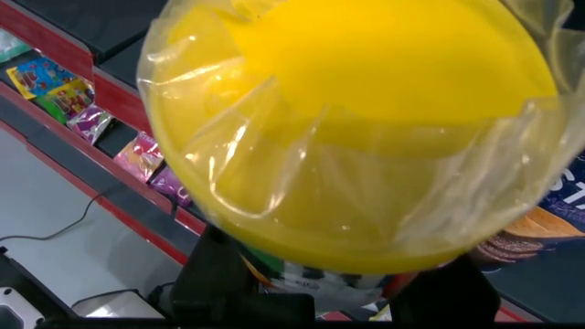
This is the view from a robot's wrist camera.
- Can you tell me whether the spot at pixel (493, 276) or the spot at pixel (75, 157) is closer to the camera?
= spot at pixel (493, 276)
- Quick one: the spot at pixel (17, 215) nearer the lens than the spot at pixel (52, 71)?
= no
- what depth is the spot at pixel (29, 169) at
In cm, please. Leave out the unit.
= 120.8
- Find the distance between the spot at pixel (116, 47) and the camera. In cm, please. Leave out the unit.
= 36.5
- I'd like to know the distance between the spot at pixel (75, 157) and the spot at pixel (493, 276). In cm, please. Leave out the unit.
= 133.9
